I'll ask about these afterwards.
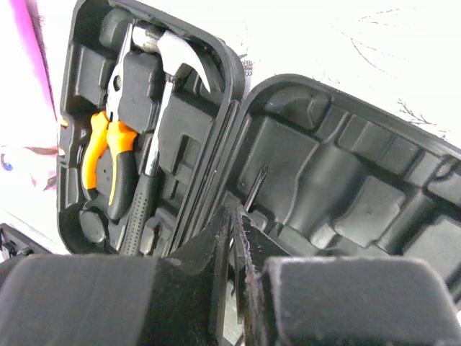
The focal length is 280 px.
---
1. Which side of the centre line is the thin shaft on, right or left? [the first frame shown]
left
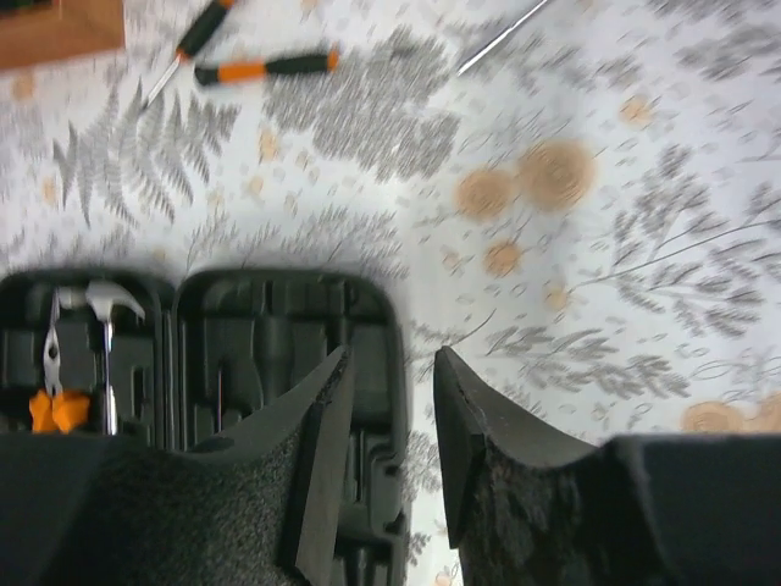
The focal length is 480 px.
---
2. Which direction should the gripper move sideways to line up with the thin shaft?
right
